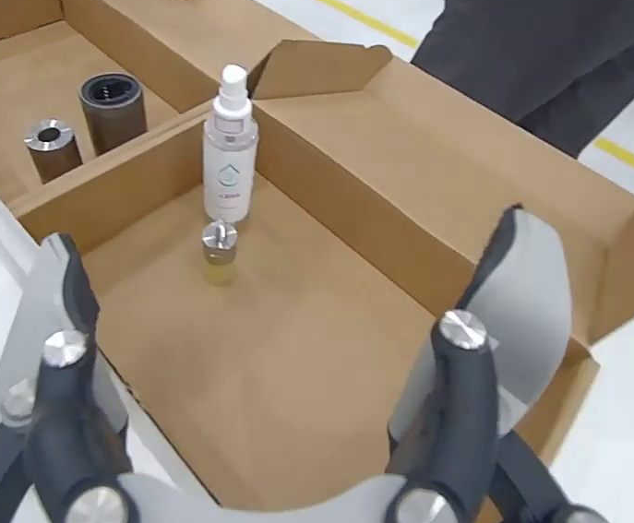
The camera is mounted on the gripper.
Prompt: Estimate the camera's range to the point at [87, 236].
Response: Its depth is about 32.8 cm.

Prompt: Need the farther of the point at [395, 40] and the point at [142, 120] from the camera.
Response: That's the point at [395, 40].

Prompt: What depth does the camera see the point at [257, 358] at?
Response: It's about 31.9 cm away.

